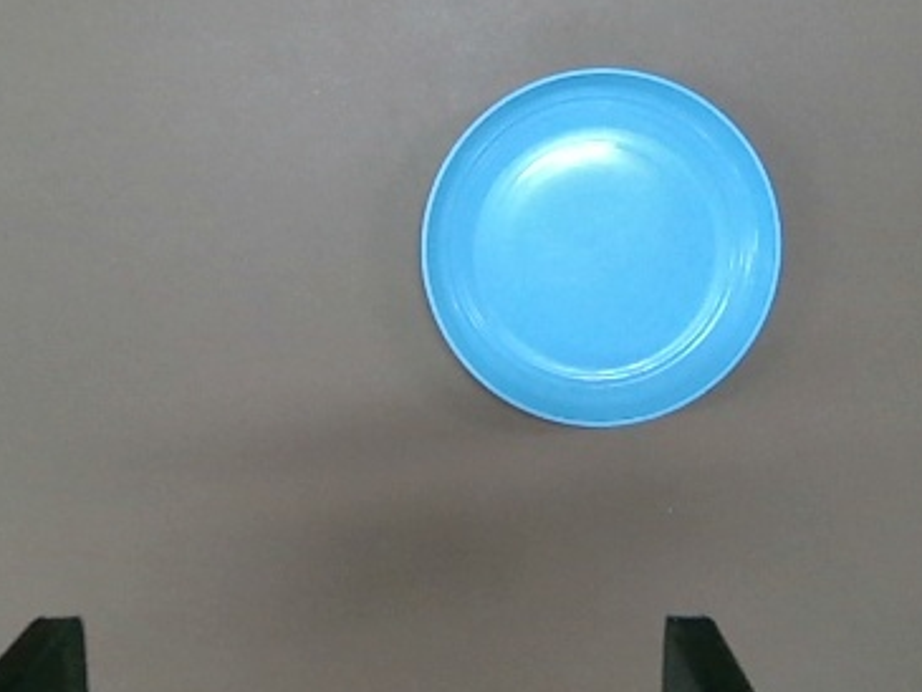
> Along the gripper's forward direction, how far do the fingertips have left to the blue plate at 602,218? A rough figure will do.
0.40m.
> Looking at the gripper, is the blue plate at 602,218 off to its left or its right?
Right.
